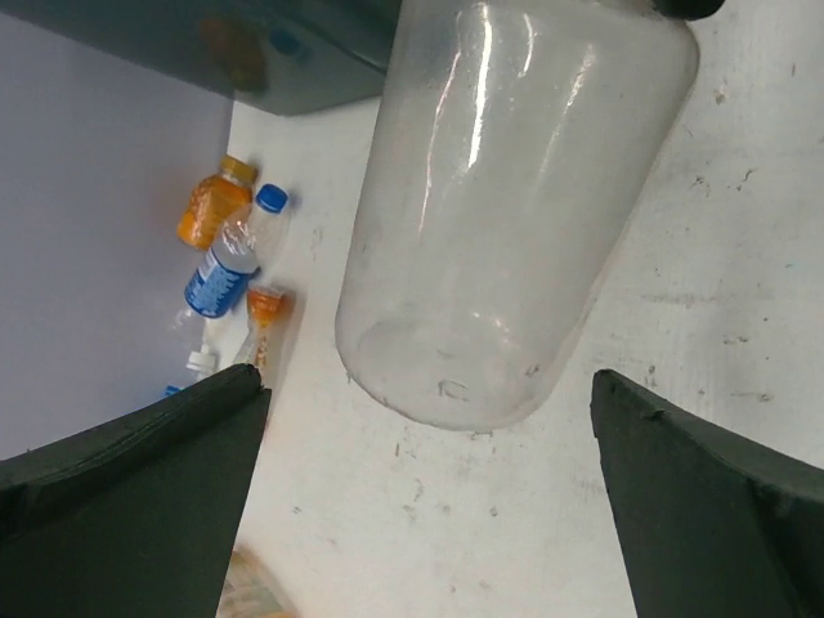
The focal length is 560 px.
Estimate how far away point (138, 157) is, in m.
0.647
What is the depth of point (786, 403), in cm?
32.5
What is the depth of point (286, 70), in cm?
50.5
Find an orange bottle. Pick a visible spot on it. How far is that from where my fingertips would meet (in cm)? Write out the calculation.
Where the fingertips would meet: at (424, 379), depth ~ 14.9 cm
Orange bottle: at (224, 189), depth ~ 65.1 cm
Ahead = object depth - fingertip depth = 65.1 - 14.9 = 50.2 cm
Right of the fingertips ~ -25.2 cm
Down from the fingertips ~ -16.5 cm
Total distance = sqrt(ahead**2 + right**2 + down**2) = sqrt(50.2**2 + (-25.2)**2 + (-16.5)**2) = 58.5 cm
